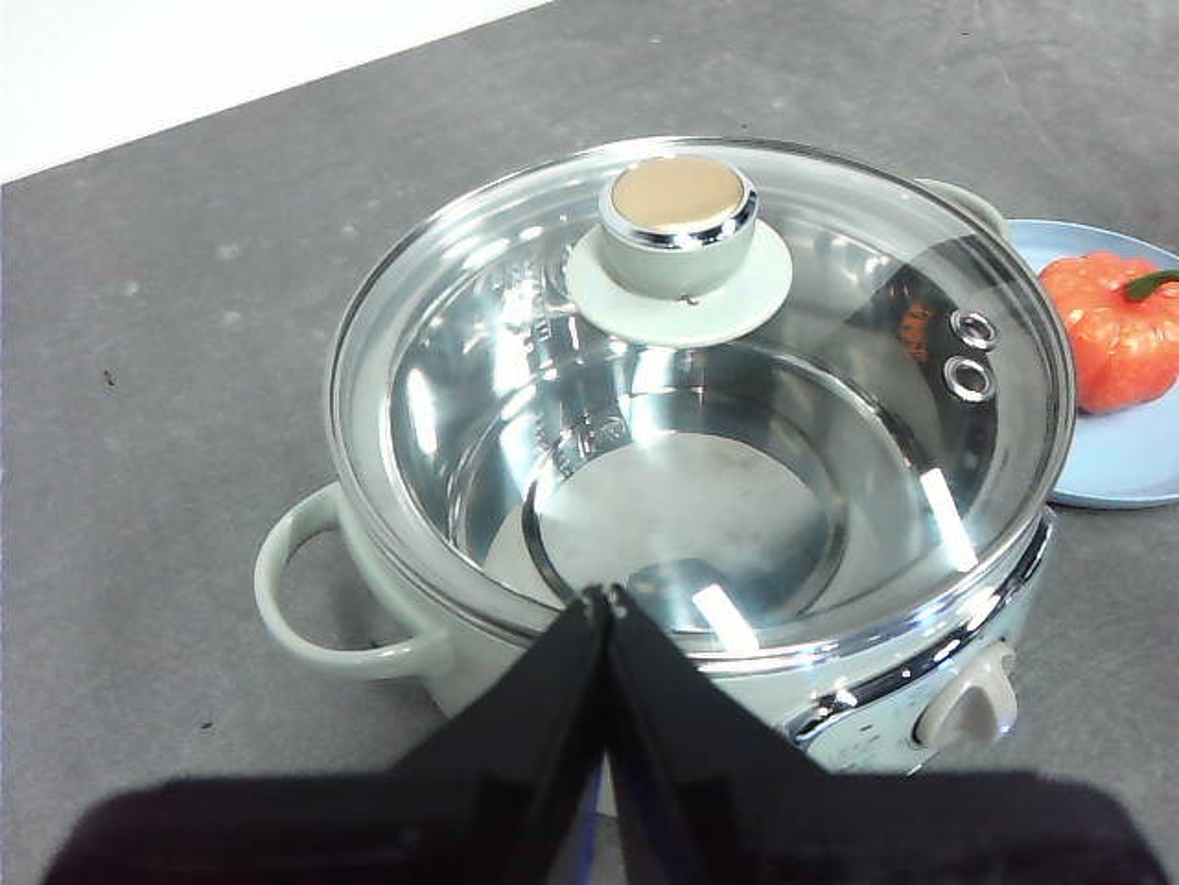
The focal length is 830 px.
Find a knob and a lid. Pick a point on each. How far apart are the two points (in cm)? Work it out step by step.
Knob: pixel (977, 708), depth: about 24.8 cm
Lid: pixel (804, 471), depth: about 36.3 cm
Offset across the image: about 7.0 cm
Depth offset = 36.3 - 24.8 = 11.5 cm
Straight-line distance = sqrt(offset across the image^2 + depth offset^2) = sqrt(7.0^2 + 11.5^2) = 13.5 cm
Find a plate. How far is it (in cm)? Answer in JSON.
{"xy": [1124, 456], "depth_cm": 40.7}
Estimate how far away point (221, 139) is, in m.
0.678
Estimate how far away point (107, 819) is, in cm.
5.5
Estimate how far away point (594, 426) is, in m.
0.386
